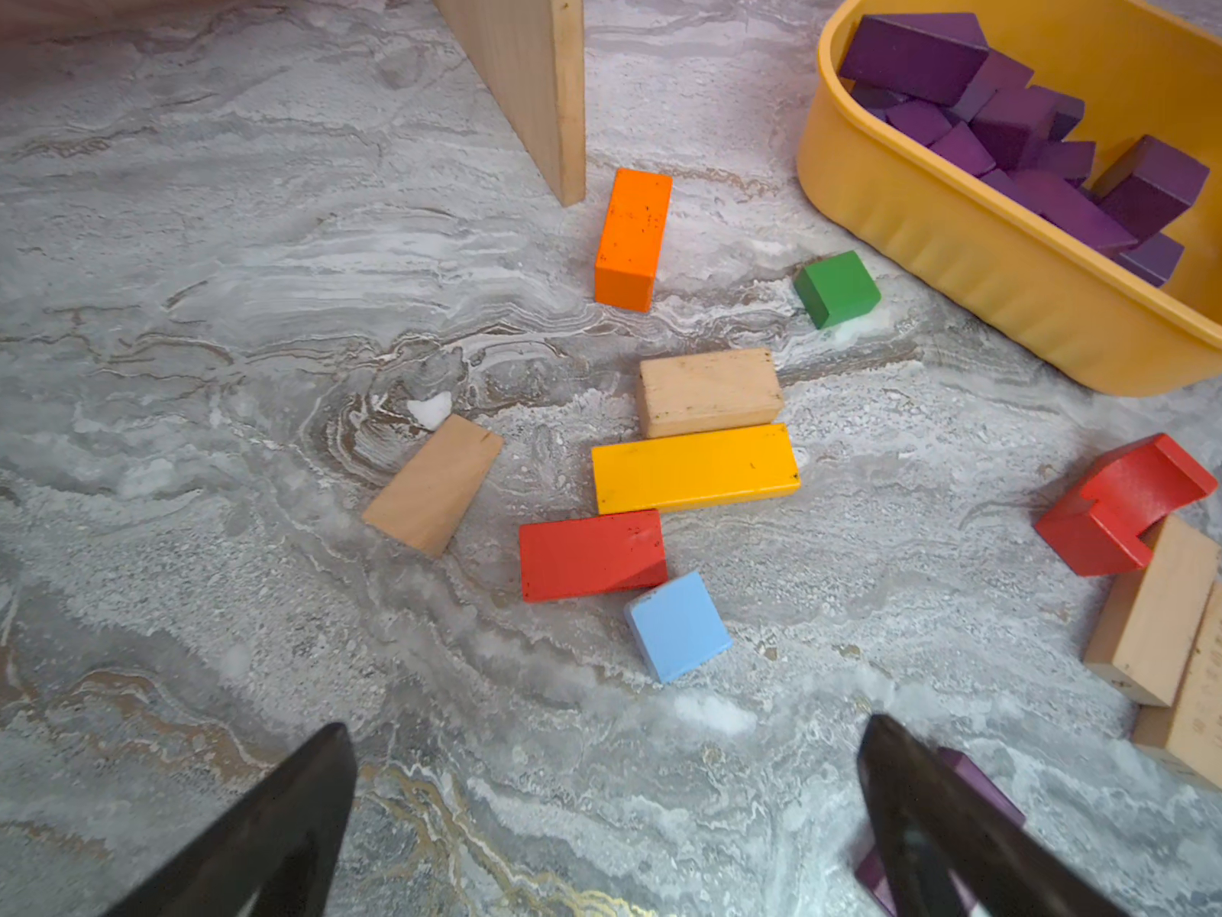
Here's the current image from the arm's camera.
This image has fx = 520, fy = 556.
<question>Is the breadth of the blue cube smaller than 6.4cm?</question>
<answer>Yes.</answer>
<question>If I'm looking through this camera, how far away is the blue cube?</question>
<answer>19.2cm.</answer>
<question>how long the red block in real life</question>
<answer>5.9cm.</answer>
